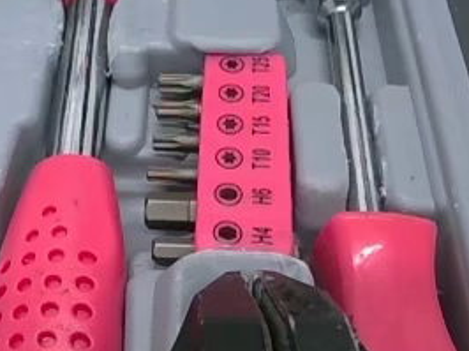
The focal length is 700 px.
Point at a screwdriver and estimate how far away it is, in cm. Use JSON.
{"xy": [372, 256], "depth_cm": 10.9}
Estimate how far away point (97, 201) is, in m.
0.114
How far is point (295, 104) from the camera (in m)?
0.136
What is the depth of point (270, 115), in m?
0.130
